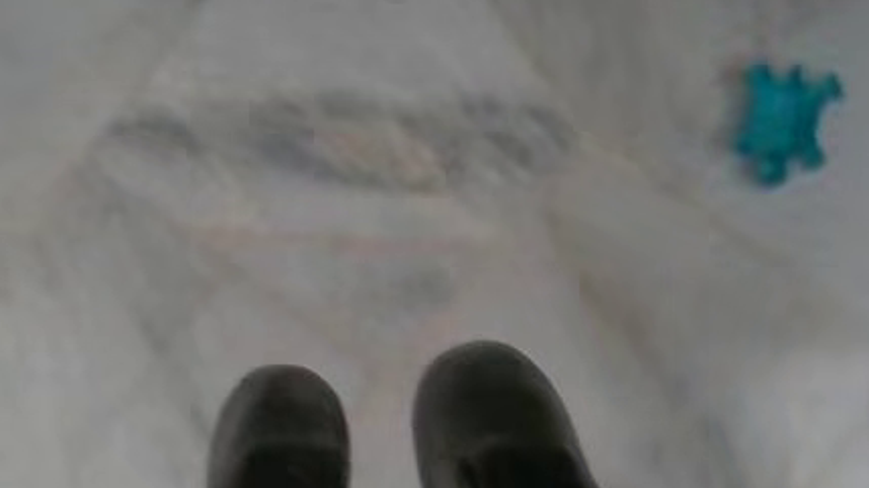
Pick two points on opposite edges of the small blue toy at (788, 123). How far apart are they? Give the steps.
Physical size ~ 9.0 cm
Edges: (780, 183), (797, 64)
Size in the image = sqrt((797 - 780)**2 + (183 - 64)**2) = 120 px
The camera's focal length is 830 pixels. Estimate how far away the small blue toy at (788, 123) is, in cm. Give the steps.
Distance = focal length * physical size / size in the image = 830 * 9.0 / 120 = 62.2 cm
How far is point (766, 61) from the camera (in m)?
0.63
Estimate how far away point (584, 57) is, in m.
0.65
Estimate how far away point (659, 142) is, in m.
0.64
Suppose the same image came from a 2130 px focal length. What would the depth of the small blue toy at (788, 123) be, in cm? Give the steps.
Distance = focal length * physical size / size in the image = 2130 * 9.0 / 120 = 159.8 cm
